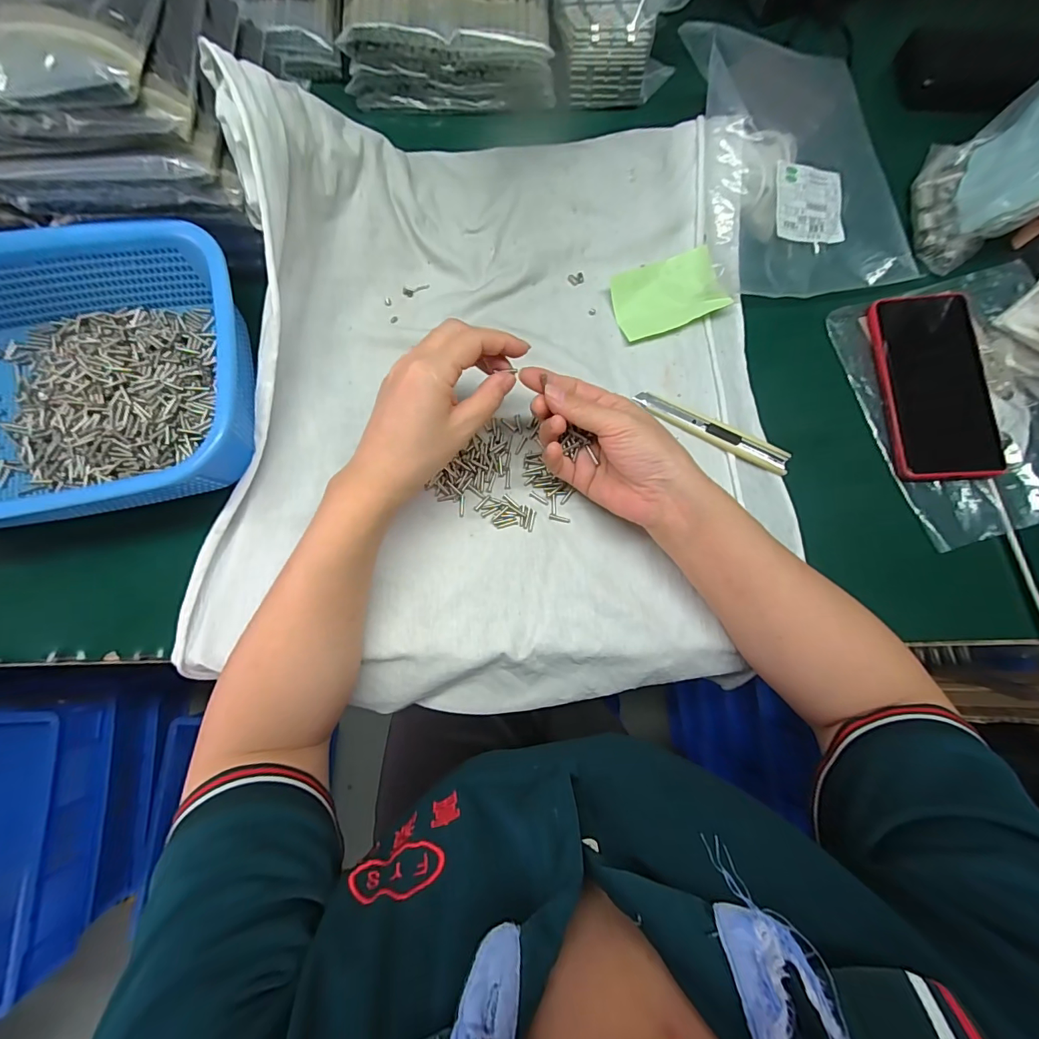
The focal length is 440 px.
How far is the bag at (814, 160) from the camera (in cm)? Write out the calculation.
Opposite edges: (757, 36), (798, 299)
True size across the view ≈ 23.4 cm
Size in the image = √((798 - 757)² + (299 - 36)²) = 266 px
Depth = focal length · true size / size in the image = 440 · 23.4 / 266 = 38.7 cm
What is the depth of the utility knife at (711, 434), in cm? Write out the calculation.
Opposite edges: (631, 399), (787, 465)
True size across the view ≈ 14.1 cm
Size in the image = √((787 - 631)² + (465 - 399)²) = 169 px
Depth = focal length · true size / size in the image = 440 · 14.1 / 169 = 36.7 cm
